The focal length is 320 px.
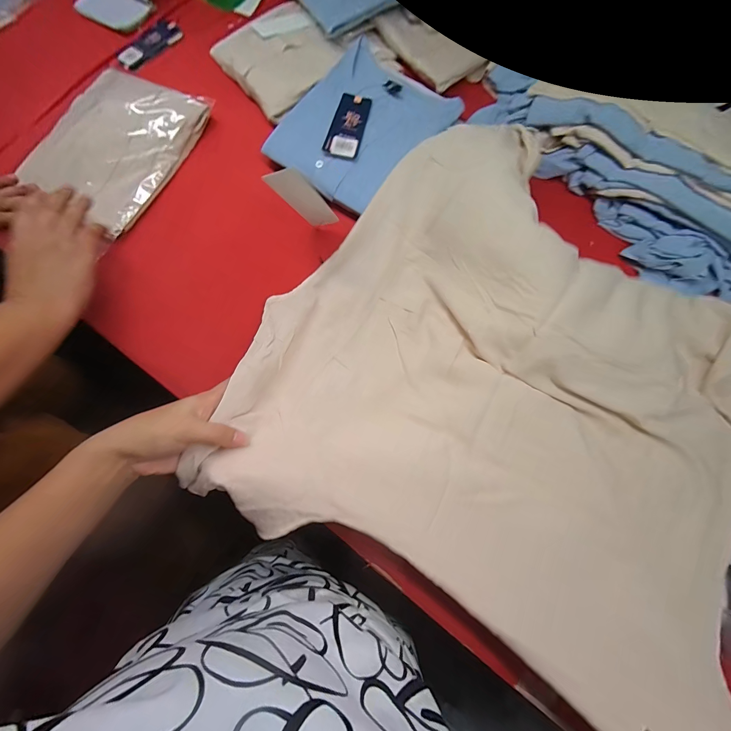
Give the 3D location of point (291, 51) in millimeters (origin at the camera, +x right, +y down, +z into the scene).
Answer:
(-123, -523, 536)

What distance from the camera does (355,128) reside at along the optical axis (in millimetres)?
478

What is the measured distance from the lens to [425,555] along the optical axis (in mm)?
328

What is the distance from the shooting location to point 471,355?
42.4cm

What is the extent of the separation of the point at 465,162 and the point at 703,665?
1.957 ft

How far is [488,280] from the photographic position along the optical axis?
1.347 feet

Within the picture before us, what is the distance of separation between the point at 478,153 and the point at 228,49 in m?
0.481

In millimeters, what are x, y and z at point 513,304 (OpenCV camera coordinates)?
(183, -75, 397)

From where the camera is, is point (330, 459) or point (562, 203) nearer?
point (330, 459)

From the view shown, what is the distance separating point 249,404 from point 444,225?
33.4cm

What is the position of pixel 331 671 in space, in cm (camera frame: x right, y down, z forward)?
(-2.4, 21.2, 22.3)

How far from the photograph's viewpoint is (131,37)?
59.6 centimetres

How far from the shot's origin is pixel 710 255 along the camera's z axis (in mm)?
439

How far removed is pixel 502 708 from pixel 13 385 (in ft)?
2.966

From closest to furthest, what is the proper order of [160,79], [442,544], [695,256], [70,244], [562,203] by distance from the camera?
[442,544] → [70,244] → [695,256] → [562,203] → [160,79]

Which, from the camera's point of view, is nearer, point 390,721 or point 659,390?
point 390,721

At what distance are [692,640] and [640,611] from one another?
0.047 meters

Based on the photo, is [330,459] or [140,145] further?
[140,145]

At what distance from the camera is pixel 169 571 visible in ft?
2.882

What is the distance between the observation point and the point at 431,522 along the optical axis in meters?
0.341

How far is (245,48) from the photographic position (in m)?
0.525

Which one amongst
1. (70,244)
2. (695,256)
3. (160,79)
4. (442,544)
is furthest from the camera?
(160,79)

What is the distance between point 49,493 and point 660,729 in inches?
21.67
